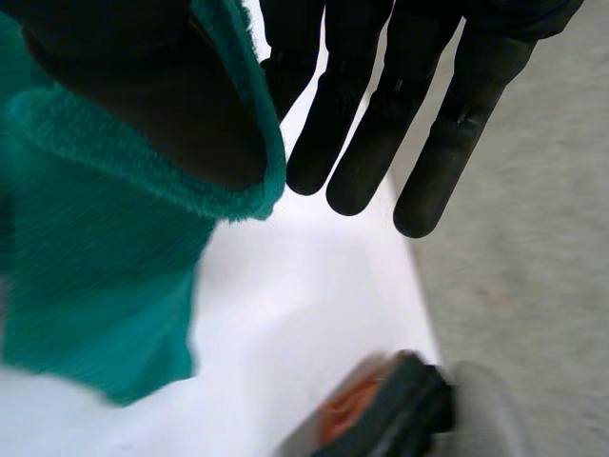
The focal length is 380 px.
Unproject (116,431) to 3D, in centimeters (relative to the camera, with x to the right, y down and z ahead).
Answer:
(-11.5, 12.8, 23.1)

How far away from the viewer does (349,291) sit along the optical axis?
49.3 cm

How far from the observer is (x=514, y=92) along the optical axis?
0.59 m

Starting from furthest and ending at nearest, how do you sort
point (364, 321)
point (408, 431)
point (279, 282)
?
point (364, 321) → point (279, 282) → point (408, 431)

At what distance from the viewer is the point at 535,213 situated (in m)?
0.59

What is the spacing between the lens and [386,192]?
691mm

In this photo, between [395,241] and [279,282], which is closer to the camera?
[279,282]

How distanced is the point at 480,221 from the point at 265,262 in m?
0.43

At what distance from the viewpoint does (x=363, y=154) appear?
128mm

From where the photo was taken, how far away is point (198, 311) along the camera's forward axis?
301 millimetres

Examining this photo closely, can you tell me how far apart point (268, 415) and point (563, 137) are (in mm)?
570

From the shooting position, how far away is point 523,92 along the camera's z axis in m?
0.59

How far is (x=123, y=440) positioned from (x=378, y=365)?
34.9 cm

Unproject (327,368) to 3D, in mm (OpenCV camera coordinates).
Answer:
(29, 158, 413)

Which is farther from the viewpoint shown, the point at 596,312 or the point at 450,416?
the point at 596,312

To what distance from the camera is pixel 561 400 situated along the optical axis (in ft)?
1.94

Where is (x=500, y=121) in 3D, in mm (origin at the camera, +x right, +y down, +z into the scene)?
(326, -170, 608)

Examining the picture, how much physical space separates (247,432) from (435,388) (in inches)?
7.44

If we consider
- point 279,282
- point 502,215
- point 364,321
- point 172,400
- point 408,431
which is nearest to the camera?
point 172,400

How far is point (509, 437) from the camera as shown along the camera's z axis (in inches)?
11.68

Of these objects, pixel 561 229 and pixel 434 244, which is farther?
pixel 434 244

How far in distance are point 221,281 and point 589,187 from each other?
0.55 metres

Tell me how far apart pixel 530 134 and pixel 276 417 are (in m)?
0.56
